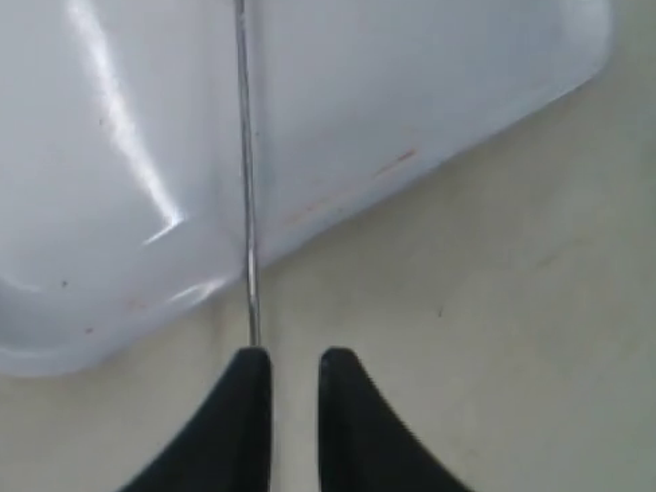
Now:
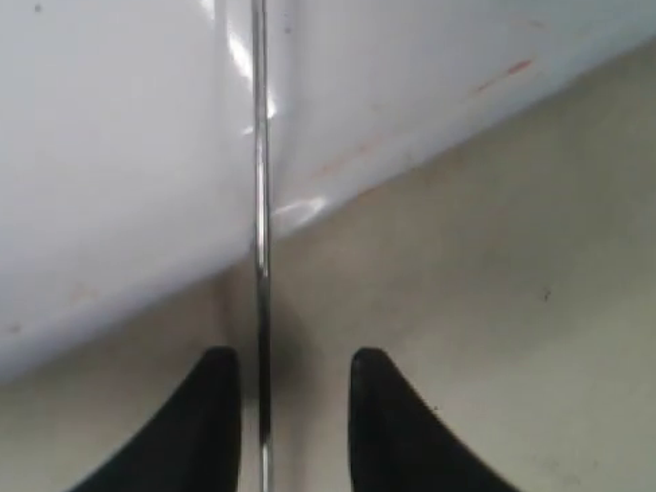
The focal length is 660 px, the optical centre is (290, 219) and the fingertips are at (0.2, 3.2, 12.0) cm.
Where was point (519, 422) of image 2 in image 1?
[428, 407]
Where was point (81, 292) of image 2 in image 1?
[132, 307]
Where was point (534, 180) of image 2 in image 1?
[426, 230]
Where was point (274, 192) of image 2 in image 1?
[258, 237]
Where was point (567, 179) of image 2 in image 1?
[449, 229]
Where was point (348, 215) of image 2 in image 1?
[306, 252]
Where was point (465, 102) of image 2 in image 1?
[376, 177]
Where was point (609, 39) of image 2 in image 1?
[464, 136]
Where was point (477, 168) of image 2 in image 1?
[388, 221]
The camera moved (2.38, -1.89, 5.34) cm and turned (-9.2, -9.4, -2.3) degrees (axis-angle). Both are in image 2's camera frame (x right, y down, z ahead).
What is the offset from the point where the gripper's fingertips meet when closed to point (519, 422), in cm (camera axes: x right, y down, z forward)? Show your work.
In image 1: (428, 407)
Lens distortion: small
With the camera's turn undone = (428, 407) rotated by (9.2, 9.4, 2.3) degrees = (534, 310)
Parallax in y = 310 − 422 = -112 px
Pixels from centre = 310 − 219 = 91 px
Depth = (focal length × move down − pixels from centre × move ahead) ÷ parallax = (660 × (-1.89) − 91 × 5.34) ÷ (-112) = (-1247.4 − 485.94) ÷ (-112) = -1733.34 ÷ (-112) = 15.5 cm
Right of the camera = (x − centre x) × depth ÷ focal length = (519 − 290) × 15.5 ÷ 660 = 5.4 cm
Down from the camera = (y − centre y) × depth ÷ focal length = (422 − 219) × 15.5 ÷ 660 = 4.8 cm
Offset = (right, down, depth) − fingertips = (5.4, 4.8, 15.5) − (0.2, 3.2, 12.0) = (5.2, 1.6, 3.5) cm
Between the fingers? no
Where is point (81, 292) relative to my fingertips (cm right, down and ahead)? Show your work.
In image 1: (132, 307)
Lens distortion: small
With the camera's turn undone = (132, 307) rotated by (9.2, 9.4, 2.3) degrees = (243, 195)
Parallax in x = 243 − 81 = 162 px
Pixels from centre = 243 − 290 = -47 px
Depth = (focal length × move right − pixels from centre × move ahead) ÷ parallax = (660 × 2.38 − (-47) × 5.34) ÷ 162 = (1570.8 − (-250.98)) ÷ 162 = 1821.78 ÷ 162 = 11.2 cm
Right of the camera = (x − centre x) × depth ÷ focal length = (81 − 290) × 11.2 ÷ 660 = -3.5 cm
Down from the camera = (y − centre y) × depth ÷ focal length = (292 − 219) × 11.2 ÷ 660 = 1.2 cm
Offset = (right, down, depth) − fingertips = (-3.5, 1.2, 11.2) − (0.2, 3.2, 12.0) = (-3.7, -2.0, -0.8) cm
Between the fingers? no
